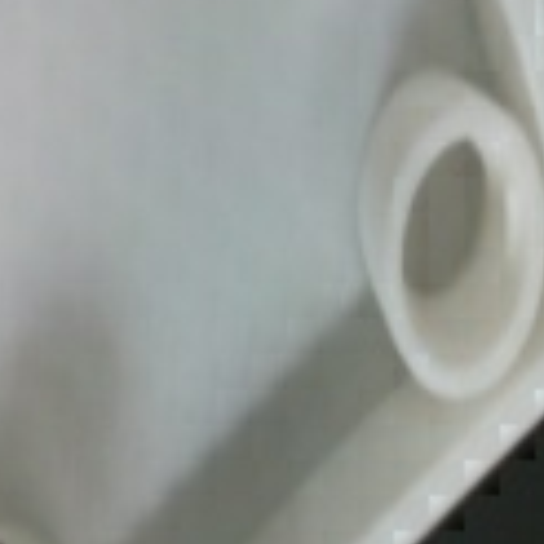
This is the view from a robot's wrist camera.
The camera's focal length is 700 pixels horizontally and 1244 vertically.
### Seen from the camera, which is farther off, the point at column 232, row 196 or the point at column 510, row 134? Tell me briefly.
Farther: the point at column 232, row 196

### Length of the straight line joining the point at column 347, row 232 and the point at column 528, row 165? Tell me briefly.
About 4.1 cm.

### How far does the camera sit from the point at column 391, row 519? Tell me briefly.
About 14.5 cm from the camera.

### Of the point at column 400, row 210 and the point at column 347, row 232, which has the smaller depth? Tell me briefly.
The point at column 400, row 210.

### Is the point at column 333, row 457 farther from the camera than the point at column 528, row 165, or is it the other way around? Answer in a sentence.
The farther one is the point at column 333, row 457.

### How much is the distance from the point at column 400, row 210 to the point at column 333, row 457? Answer in a sentence.
My estimate is 4.7 cm.

